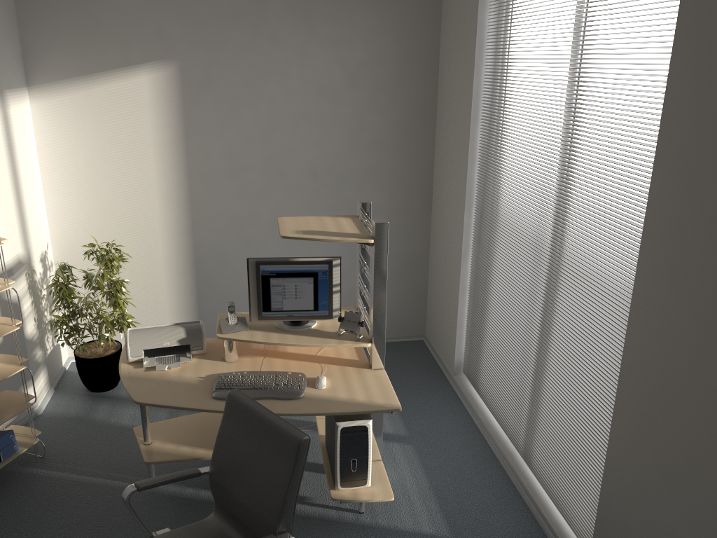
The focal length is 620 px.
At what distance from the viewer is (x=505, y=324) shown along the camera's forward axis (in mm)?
3893

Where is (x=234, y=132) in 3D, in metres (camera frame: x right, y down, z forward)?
(-0.94, -1.03, 4.71)

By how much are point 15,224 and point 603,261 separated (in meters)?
3.58

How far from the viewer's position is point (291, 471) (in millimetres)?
2254

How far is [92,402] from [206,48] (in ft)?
8.77

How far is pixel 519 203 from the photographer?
362 centimetres

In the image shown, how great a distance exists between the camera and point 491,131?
157 inches

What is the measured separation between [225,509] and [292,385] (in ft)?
2.50

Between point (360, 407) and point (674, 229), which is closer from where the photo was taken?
point (674, 229)

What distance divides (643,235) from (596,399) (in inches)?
35.2

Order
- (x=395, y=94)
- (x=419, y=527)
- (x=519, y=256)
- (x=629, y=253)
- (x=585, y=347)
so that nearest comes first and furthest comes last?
(x=629, y=253) → (x=585, y=347) → (x=419, y=527) → (x=519, y=256) → (x=395, y=94)

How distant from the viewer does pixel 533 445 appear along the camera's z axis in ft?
11.7

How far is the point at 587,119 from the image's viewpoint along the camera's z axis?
283 cm

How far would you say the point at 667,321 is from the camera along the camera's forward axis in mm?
2250

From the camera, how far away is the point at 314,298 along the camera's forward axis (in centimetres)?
349

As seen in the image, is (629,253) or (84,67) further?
(84,67)

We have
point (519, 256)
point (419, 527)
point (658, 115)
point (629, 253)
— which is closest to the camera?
point (658, 115)

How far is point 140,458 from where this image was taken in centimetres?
383

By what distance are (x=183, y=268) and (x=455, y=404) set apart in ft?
7.77

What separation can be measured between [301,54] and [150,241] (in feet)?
6.05

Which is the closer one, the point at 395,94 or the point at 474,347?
the point at 474,347

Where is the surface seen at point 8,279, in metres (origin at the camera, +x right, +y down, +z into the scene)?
(-2.02, 0.06, 3.57)

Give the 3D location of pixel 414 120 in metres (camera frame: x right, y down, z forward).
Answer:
(0.44, -1.17, 4.91)
